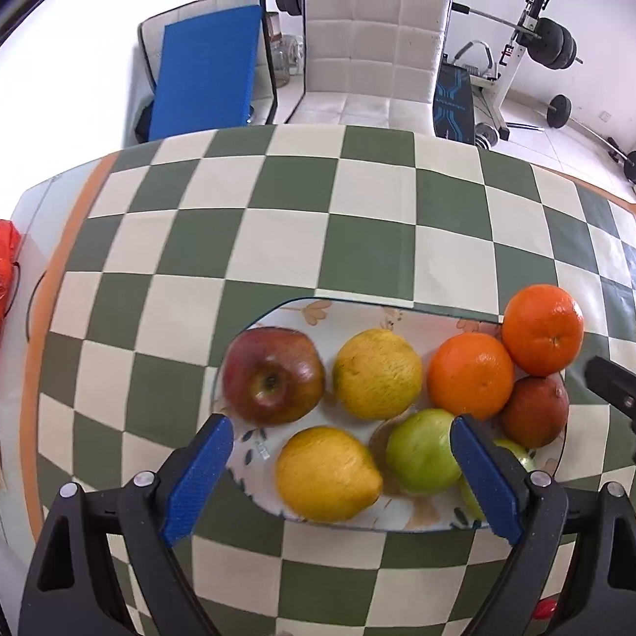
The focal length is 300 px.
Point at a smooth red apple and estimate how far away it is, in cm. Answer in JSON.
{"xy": [274, 382], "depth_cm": 15.7}
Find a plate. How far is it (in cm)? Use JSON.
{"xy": [288, 313], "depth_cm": 20.7}
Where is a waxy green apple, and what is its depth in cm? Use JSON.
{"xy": [423, 458], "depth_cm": 15.3}
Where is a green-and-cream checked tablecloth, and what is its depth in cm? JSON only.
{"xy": [288, 220], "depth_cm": 25.1}
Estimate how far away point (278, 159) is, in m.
0.27
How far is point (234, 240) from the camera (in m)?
0.25
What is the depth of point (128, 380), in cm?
21.7
